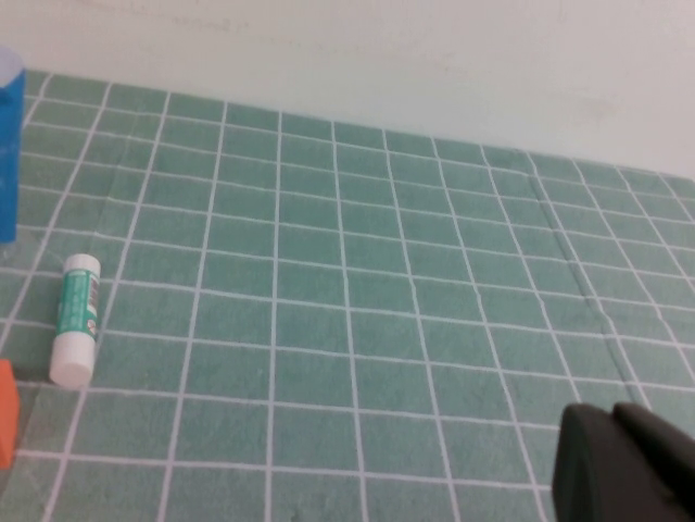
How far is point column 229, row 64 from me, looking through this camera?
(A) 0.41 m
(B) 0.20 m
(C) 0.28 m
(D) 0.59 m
D
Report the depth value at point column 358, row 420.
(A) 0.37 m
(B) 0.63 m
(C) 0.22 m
A
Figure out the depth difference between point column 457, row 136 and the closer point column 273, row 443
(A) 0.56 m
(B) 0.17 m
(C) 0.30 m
C
